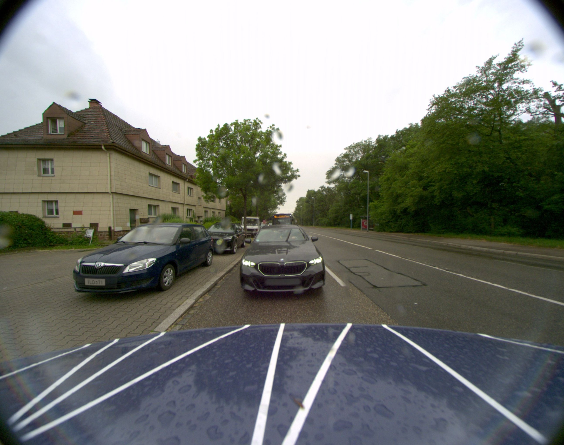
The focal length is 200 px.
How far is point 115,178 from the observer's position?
12.9m

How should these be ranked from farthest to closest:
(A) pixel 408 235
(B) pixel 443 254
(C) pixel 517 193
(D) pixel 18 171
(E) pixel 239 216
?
(E) pixel 239 216 > (A) pixel 408 235 > (C) pixel 517 193 > (D) pixel 18 171 > (B) pixel 443 254

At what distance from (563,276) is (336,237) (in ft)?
45.6

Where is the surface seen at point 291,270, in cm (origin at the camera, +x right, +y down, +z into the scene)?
(16, 86, 372)

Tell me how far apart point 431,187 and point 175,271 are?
2490 cm

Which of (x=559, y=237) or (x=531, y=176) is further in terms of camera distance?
(x=531, y=176)

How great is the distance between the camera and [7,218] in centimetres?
1000

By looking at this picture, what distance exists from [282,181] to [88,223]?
13.2 metres

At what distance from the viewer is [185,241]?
5.84m

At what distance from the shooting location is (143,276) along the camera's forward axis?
379 cm

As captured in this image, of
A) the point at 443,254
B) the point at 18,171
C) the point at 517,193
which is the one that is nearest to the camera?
the point at 443,254

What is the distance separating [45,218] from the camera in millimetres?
12927

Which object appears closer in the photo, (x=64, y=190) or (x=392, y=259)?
(x=392, y=259)

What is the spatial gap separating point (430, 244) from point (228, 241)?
15.2 m

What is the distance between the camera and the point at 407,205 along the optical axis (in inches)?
912

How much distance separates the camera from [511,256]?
32.1 feet

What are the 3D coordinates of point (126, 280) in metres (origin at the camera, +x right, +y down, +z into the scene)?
(-2.87, 1.02, 3.62)

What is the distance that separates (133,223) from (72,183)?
4063 millimetres

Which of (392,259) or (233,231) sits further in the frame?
(233,231)

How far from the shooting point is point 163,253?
4409 mm

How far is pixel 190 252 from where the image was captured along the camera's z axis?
5362 mm

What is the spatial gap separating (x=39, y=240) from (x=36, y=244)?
0.28m

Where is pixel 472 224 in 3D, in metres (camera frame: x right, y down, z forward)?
(18.04, 0.01, 18.86)
